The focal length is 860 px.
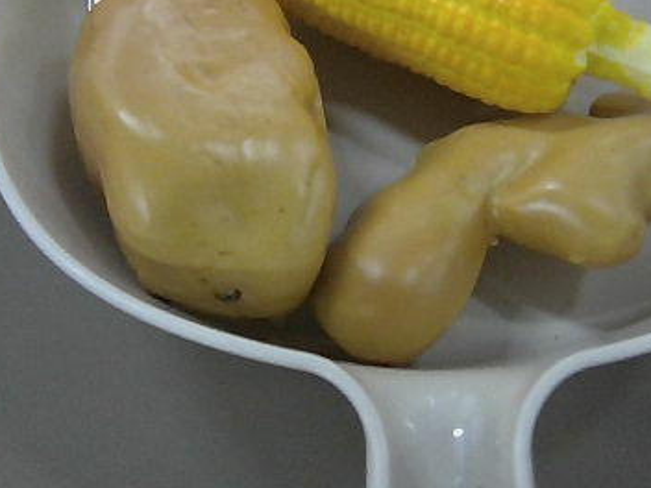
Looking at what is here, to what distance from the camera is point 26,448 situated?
24.7cm

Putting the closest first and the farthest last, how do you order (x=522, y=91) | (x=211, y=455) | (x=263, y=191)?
1. (x=263, y=191)
2. (x=522, y=91)
3. (x=211, y=455)

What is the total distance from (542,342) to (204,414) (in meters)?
0.095

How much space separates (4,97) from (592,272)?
0.510 feet

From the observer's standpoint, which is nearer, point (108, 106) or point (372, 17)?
point (108, 106)

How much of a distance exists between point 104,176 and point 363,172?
7.5 cm

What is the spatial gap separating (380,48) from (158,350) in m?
0.105

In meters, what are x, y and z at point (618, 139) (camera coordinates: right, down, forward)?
(0.071, -0.025, 0.204)

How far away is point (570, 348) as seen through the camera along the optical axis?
218 mm

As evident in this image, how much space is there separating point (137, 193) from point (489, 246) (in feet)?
0.315

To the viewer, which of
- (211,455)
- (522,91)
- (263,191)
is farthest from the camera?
(211,455)

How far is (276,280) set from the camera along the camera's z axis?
192 mm

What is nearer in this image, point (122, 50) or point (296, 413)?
point (122, 50)

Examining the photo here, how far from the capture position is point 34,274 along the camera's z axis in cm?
25.8

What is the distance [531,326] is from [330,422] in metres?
0.062

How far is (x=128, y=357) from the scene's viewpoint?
0.819 ft

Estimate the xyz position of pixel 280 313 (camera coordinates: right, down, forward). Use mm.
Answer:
(-11, 16, 204)

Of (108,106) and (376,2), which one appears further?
(376,2)

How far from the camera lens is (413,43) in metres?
0.214

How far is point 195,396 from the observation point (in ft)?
0.804

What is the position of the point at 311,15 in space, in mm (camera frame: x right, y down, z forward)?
(-4, -60, 224)

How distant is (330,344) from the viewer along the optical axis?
214mm

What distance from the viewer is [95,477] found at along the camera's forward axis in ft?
0.796
